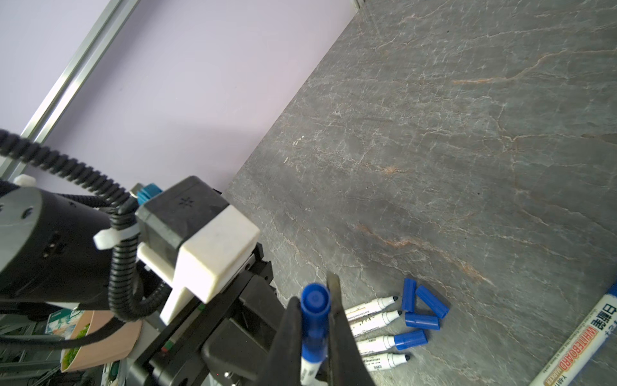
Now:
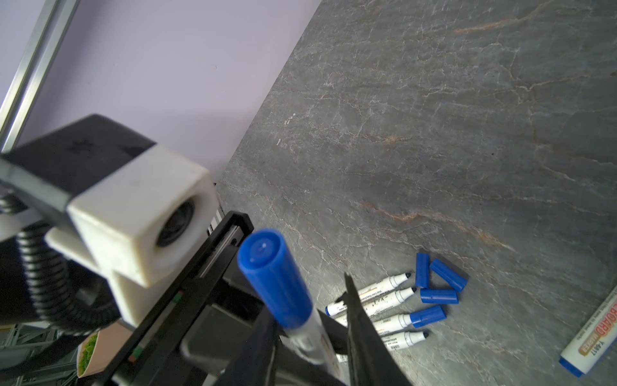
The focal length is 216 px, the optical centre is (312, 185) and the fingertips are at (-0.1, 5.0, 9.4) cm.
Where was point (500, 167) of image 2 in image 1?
[485, 206]
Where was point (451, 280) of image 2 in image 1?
[435, 306]
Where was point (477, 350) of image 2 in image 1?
[454, 377]
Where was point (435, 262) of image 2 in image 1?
[421, 288]
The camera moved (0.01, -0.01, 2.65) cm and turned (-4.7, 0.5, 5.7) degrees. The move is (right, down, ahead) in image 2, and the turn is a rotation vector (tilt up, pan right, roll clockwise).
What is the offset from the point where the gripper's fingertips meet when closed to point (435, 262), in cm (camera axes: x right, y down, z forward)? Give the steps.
In image 1: (421, 288)
Lens distortion: small, but non-square pixels can throw off triangulation
Depth by eye: about 23.7 cm
Right of the camera: about 13.5 cm
Down from the camera: about 7.9 cm
Offset = (right, down, depth) - fingertips = (13.5, 7.9, 23.7) - (-0.1, 5.0, 9.4) = (13.6, 2.9, 14.3) cm
Between the fingers? no
